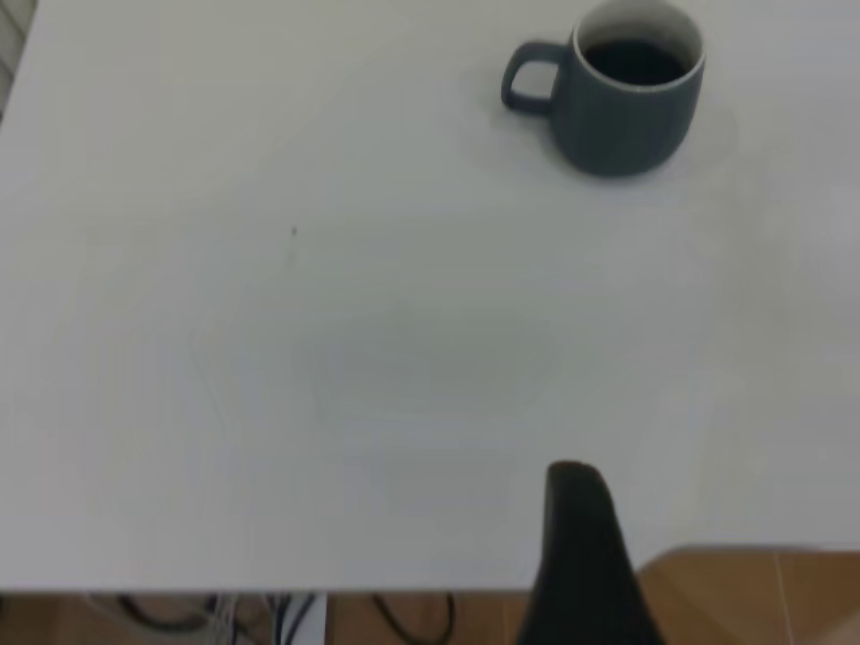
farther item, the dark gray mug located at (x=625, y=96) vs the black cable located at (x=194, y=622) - the black cable
